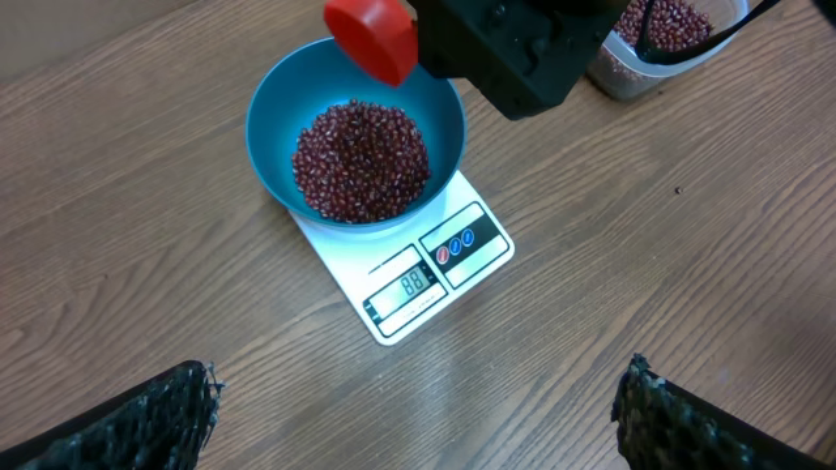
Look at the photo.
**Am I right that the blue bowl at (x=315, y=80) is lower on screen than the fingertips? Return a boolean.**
False

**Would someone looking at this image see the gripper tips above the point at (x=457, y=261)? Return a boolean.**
False

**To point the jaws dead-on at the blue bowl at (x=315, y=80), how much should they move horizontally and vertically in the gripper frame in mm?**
90 left, 33 up

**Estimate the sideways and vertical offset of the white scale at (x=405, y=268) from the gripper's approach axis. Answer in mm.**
12 left, 118 down

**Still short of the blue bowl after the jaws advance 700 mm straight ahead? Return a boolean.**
False

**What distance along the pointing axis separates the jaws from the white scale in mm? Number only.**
254

